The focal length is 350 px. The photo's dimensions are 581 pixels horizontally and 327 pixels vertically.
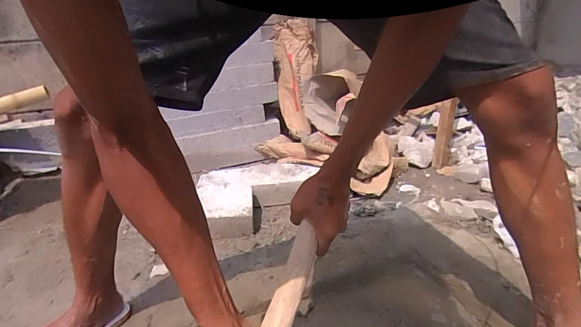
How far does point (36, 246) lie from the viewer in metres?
1.222

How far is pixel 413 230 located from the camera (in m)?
1.027

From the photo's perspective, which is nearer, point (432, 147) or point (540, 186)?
point (540, 186)

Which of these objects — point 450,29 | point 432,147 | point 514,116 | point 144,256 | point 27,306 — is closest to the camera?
point 450,29

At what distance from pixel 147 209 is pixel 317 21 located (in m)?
2.203

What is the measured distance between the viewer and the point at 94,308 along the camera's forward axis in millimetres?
698

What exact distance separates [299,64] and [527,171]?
4.303ft

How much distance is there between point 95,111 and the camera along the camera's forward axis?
1.037 ft

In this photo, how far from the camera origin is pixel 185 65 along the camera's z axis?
0.549m

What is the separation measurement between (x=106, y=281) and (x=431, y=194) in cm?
113.2

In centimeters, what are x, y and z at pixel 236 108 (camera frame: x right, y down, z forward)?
(-26.4, -26.7, 170.9)

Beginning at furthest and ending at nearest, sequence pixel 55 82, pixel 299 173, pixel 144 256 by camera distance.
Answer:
pixel 55 82 > pixel 299 173 > pixel 144 256

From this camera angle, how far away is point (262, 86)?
171.6 centimetres

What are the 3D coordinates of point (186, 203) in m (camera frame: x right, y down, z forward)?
(-0.117, 0.045, 0.393)

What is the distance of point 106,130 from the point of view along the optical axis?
33.6cm

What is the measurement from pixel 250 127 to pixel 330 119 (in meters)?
0.398

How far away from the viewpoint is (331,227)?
1.627 ft

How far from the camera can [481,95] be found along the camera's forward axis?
494mm

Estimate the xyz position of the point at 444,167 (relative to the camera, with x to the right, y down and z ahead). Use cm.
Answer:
(65.1, 1.7, 147.6)

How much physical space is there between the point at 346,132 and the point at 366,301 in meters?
0.461

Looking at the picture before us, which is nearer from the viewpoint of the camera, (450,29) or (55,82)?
(450,29)

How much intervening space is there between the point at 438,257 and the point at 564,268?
387mm

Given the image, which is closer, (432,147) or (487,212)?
(487,212)
